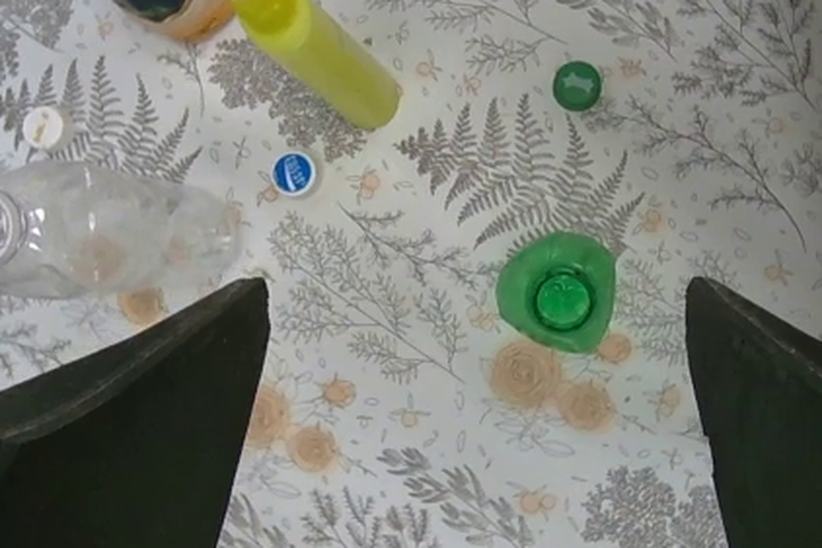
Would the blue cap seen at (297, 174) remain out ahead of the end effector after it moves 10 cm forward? Yes
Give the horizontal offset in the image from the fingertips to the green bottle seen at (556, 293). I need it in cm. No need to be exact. Right 3 cm
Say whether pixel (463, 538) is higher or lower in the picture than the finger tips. Lower
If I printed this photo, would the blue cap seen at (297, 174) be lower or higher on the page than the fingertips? Higher
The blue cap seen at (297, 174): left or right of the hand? Left
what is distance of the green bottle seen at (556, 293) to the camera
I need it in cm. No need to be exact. 32 cm
